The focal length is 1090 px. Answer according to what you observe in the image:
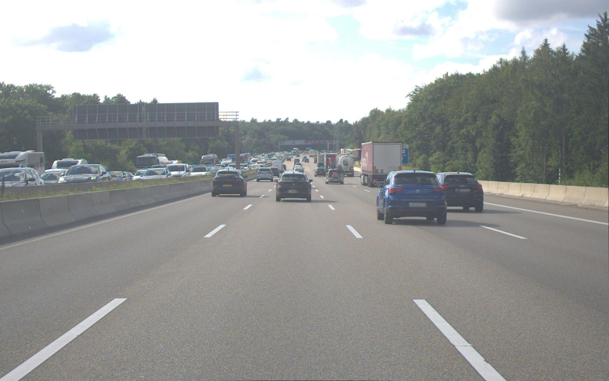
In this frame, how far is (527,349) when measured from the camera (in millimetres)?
9447

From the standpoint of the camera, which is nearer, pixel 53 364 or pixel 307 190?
pixel 53 364

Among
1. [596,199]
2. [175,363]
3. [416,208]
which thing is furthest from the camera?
[596,199]

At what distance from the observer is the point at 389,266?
57.1ft

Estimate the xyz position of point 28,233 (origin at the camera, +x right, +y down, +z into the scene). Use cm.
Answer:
(-621, 105, 2465)

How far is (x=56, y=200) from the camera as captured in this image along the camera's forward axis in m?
28.6

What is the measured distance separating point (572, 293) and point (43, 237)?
13.9m

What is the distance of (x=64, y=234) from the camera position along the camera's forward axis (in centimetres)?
2506

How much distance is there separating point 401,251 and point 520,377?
41.0 feet

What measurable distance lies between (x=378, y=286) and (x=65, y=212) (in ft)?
53.7

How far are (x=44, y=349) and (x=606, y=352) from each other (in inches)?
188

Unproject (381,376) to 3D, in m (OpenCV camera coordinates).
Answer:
(0.60, 1.43, 8.25)

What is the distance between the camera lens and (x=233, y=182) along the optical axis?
60.6 meters

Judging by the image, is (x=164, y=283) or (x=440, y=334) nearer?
(x=440, y=334)

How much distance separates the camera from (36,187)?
31.3m

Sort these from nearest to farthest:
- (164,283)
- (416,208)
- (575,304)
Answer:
1. (575,304)
2. (164,283)
3. (416,208)

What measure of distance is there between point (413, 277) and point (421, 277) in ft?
0.68

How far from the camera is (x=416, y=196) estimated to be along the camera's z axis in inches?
1163

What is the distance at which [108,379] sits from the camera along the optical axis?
7.89 meters

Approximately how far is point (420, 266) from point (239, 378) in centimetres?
972

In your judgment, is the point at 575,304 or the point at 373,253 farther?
the point at 373,253

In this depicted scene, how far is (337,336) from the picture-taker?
10114 mm

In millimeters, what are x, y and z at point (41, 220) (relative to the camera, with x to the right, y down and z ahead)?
(-6337, 822, 26422)
